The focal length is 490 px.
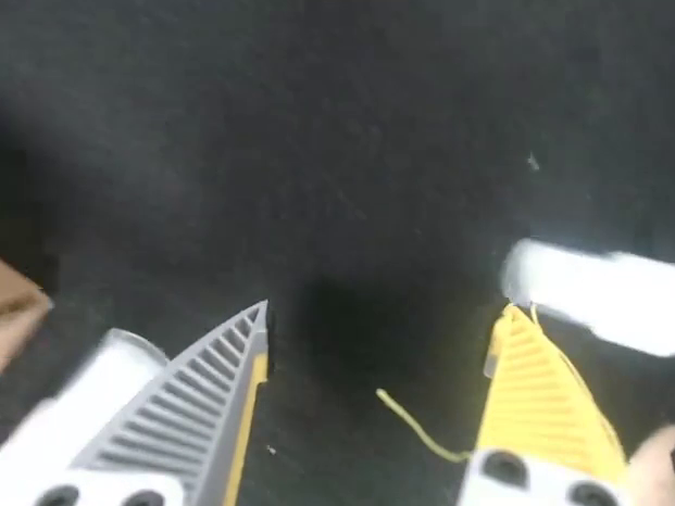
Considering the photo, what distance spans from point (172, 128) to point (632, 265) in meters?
0.136

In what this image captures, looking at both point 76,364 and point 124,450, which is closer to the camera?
point 124,450

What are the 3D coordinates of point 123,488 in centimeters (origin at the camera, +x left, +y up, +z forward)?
(3.0, -3.3, 7.0)

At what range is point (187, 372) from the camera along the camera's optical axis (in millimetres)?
99

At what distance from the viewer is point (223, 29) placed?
0.435 ft

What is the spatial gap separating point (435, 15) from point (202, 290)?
10.0 centimetres

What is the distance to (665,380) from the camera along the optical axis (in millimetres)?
150

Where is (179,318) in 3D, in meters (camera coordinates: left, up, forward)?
(0.045, -0.019, 0.140)

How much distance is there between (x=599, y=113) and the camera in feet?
0.461

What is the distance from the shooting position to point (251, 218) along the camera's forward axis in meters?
0.138

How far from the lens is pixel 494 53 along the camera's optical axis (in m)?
0.137

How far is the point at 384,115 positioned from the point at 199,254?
6.5cm

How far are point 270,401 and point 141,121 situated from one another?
8.7 cm

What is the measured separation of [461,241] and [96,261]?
0.338 feet

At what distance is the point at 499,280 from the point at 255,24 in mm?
99

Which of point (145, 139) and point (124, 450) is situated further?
point (145, 139)

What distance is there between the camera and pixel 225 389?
98 mm

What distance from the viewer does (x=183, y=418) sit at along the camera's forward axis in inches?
3.54

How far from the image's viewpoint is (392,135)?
13.8cm

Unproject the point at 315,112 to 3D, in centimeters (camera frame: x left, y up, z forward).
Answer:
(0.6, 3.9, 13.6)
